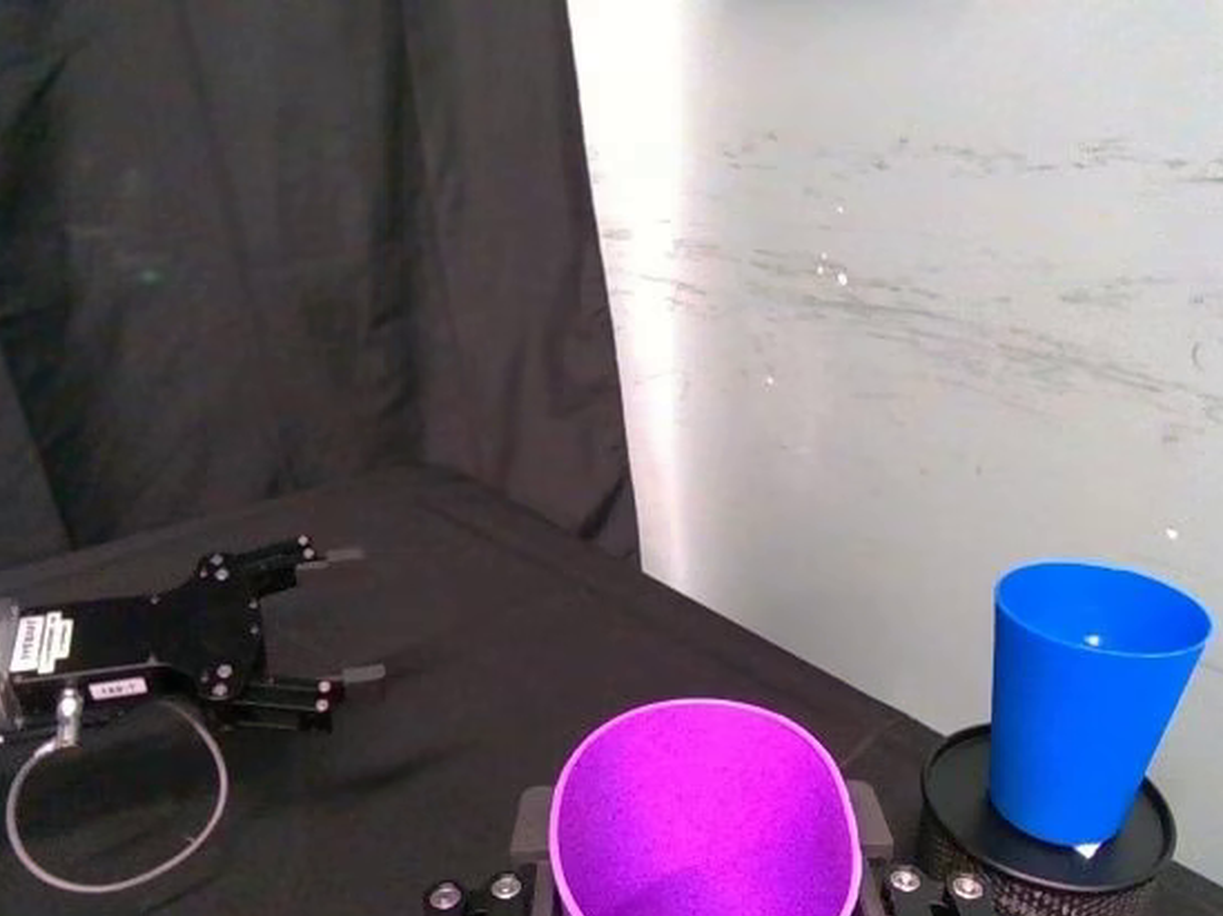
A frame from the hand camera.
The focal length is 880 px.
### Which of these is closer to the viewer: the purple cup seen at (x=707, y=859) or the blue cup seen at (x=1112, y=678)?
the purple cup

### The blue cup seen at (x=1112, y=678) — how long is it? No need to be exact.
10 centimeters

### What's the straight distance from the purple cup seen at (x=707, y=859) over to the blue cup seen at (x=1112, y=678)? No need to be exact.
16 centimeters

